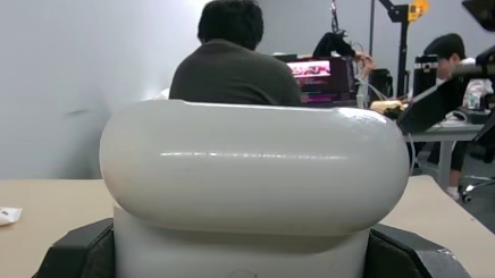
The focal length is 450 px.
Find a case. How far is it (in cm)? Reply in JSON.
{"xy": [257, 228], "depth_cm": 7.8}
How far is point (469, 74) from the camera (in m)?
0.290
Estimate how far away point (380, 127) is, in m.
0.079
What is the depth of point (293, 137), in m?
0.076
